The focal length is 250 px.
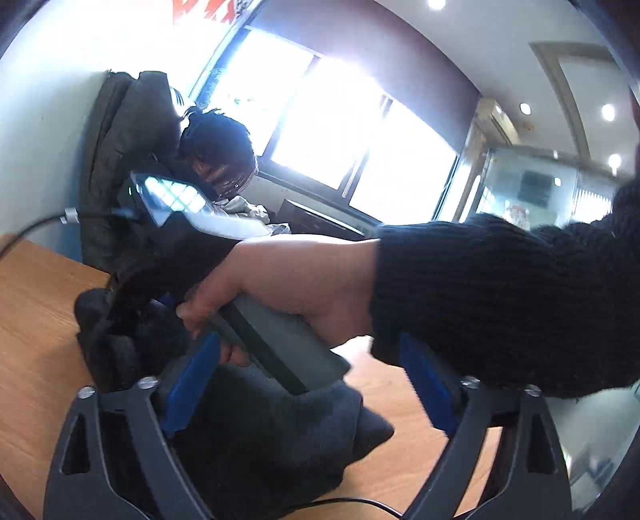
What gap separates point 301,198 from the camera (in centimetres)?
158.5

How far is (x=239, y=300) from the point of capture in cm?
12.7

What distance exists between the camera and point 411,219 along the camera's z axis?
194.1 centimetres

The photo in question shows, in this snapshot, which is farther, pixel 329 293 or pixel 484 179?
pixel 484 179

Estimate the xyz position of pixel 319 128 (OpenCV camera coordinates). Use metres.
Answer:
(0.066, -0.899, 1.472)

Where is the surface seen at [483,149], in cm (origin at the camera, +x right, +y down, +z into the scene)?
(175.1, -114.8, 182.9)

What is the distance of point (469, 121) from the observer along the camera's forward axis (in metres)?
1.732

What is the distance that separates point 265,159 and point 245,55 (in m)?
0.774

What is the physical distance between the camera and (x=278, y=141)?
1.429m

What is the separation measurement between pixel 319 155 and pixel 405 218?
900mm

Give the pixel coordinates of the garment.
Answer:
[256, 432]

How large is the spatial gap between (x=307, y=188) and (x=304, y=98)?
24.73 inches

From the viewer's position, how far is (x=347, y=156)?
1596mm

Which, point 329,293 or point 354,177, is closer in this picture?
point 329,293

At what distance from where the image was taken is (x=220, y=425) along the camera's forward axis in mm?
138

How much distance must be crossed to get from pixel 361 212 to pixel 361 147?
47.9cm

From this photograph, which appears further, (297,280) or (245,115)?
(245,115)

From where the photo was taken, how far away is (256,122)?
4.404ft
